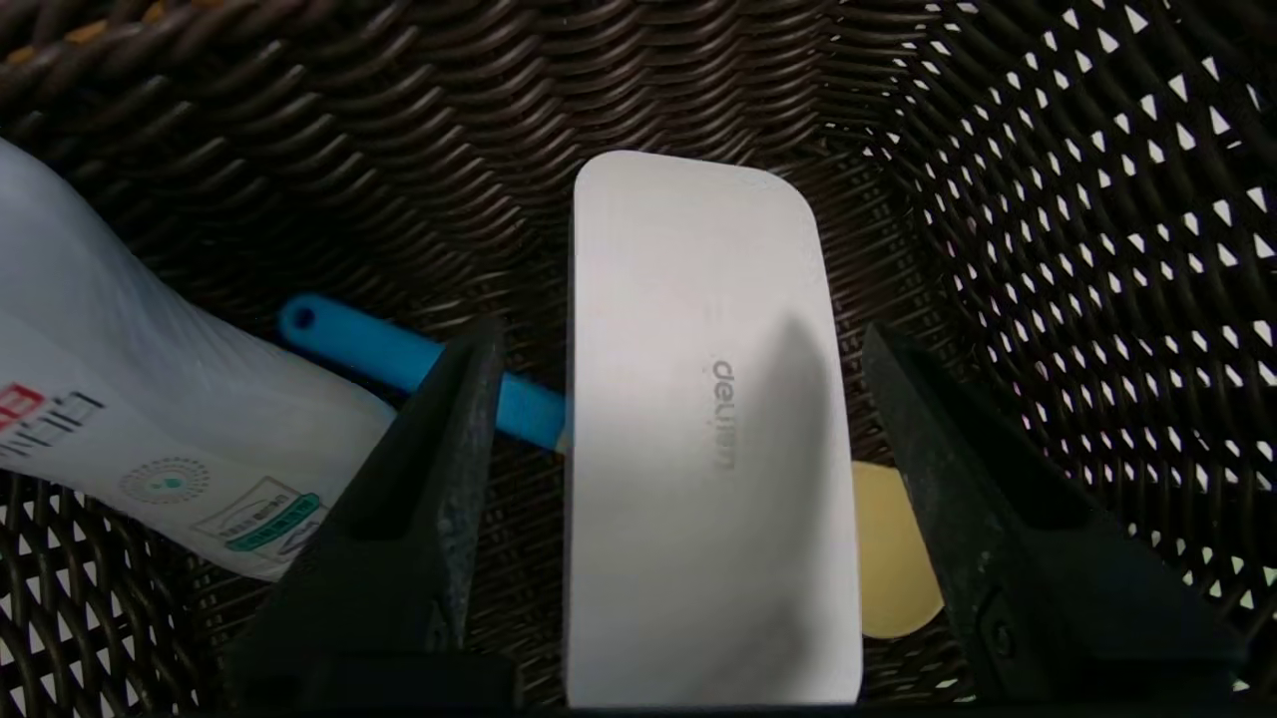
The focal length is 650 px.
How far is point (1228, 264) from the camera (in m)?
0.118
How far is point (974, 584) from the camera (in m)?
0.081
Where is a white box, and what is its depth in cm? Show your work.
Pixel: (707, 440)
Edge pixels: (573, 429), (847, 429)
Apparent span = 847 - 573 = 274 px
True span ≈ 5.7 cm
Distance from the camera = focal length · true span / apparent span = 650 · 5.7 / 274 = 13.5 cm
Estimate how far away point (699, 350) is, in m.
0.134
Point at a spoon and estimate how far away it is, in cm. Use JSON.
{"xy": [399, 359], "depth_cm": 16.7}
